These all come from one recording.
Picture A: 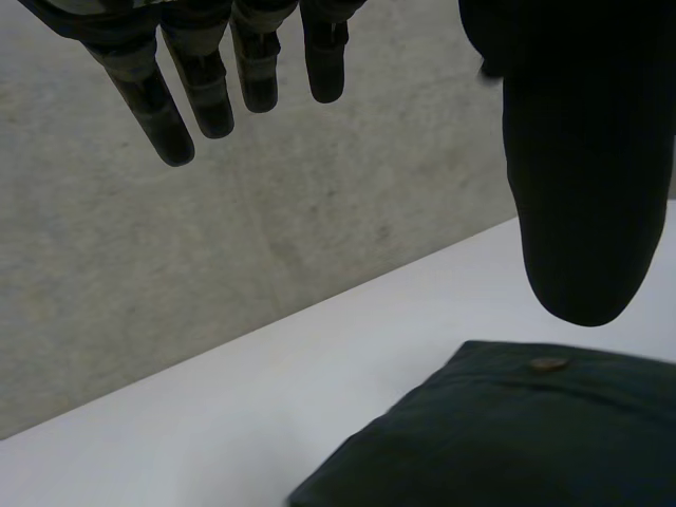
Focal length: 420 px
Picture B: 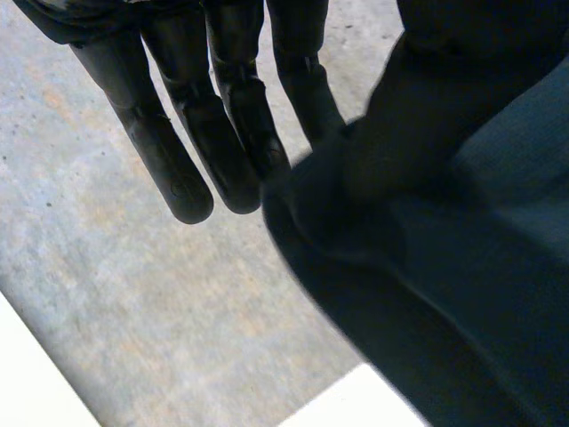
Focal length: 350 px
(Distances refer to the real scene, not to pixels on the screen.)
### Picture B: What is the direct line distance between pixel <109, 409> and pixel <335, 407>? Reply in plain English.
My estimate is 33.1 centimetres.

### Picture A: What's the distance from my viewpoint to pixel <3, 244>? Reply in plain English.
It's about 52.8 centimetres away.

